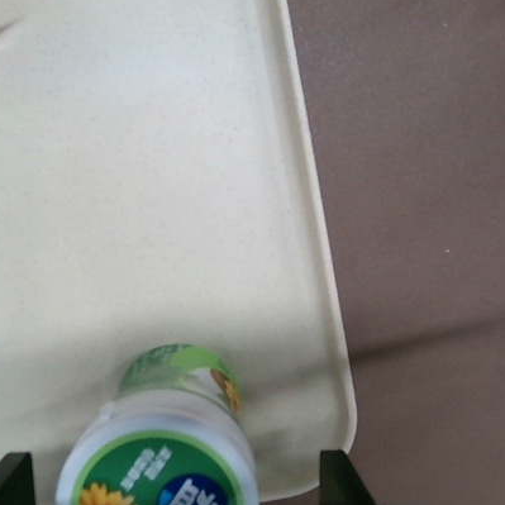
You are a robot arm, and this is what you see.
Which way, up or down in its own camera frame, should the end effector shift to point directly at the tray at column 118, row 175? Up.
how far do the fingers have to go forward to get to the tray at column 118, row 175
I need it in centimeters. Approx. 5.6 centimetres.
